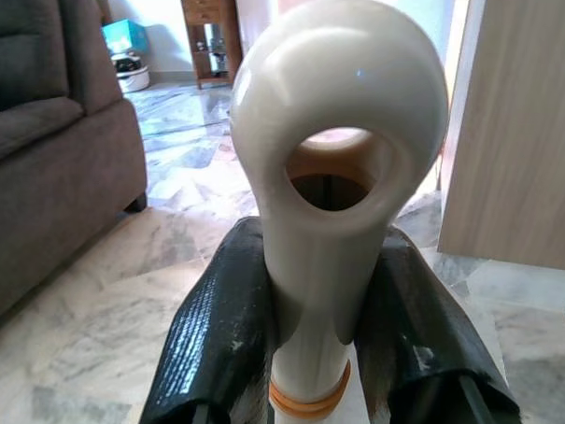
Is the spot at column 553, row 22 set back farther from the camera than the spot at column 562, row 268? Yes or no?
No.
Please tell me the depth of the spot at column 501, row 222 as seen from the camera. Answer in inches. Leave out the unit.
41.1
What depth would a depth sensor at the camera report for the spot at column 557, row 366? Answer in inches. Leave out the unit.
33.4
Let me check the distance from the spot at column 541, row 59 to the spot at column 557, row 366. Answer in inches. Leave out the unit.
26.7
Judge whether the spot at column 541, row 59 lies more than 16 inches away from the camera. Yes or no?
Yes.
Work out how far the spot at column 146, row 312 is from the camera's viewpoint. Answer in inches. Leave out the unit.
43.2
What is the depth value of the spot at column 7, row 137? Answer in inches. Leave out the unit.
36.5
